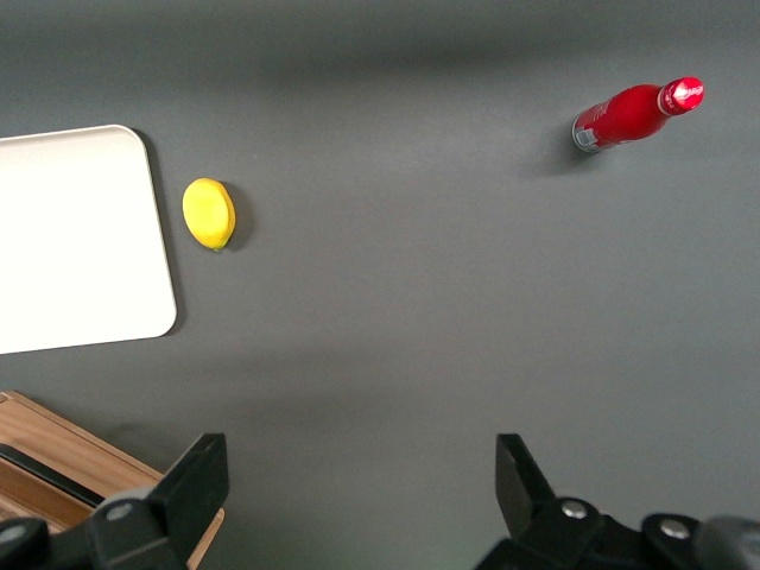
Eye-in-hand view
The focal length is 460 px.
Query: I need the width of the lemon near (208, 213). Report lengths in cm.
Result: roughly 6.0 centimeters
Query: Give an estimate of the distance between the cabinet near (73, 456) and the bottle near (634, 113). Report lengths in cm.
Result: roughly 75.4 centimeters
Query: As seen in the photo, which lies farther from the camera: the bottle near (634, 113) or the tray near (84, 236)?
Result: the tray
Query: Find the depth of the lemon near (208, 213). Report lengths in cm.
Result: roughly 54.1 centimeters
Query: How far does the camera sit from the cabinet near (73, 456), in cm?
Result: roughly 58.0 centimeters
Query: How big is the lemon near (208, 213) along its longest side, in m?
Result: roughly 0.086 meters
